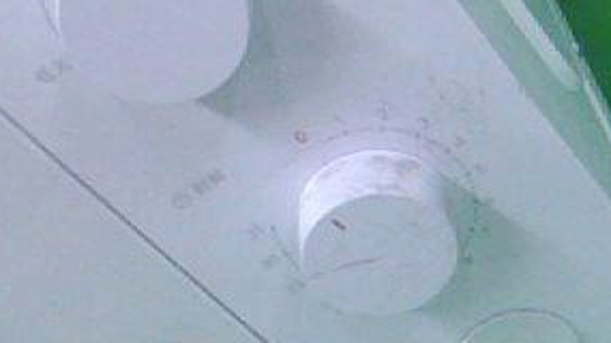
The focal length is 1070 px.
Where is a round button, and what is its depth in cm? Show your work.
Location: (153, 1)
Opposite edges: (56, 1), (249, 1)
Apparent span = 249 - 56 = 193 px
True span ≈ 3.6 cm
Depth = focal length · true span / apparent span = 1070 · 3.6 / 193 = 20.0 cm
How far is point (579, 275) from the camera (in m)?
0.269
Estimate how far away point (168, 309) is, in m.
0.264
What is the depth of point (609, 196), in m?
0.265
